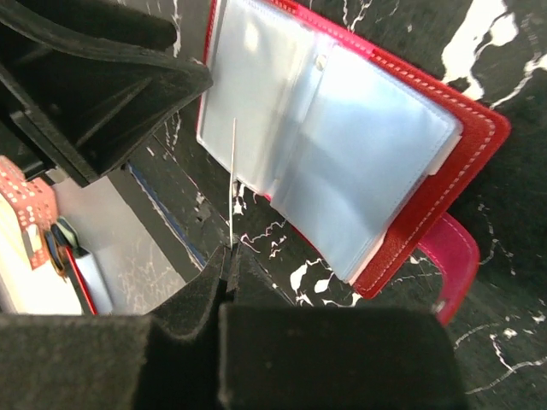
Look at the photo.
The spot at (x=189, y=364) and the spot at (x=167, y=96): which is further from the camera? spot at (x=167, y=96)
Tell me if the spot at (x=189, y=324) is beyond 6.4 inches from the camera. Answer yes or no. no
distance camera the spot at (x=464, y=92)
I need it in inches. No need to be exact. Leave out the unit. 5
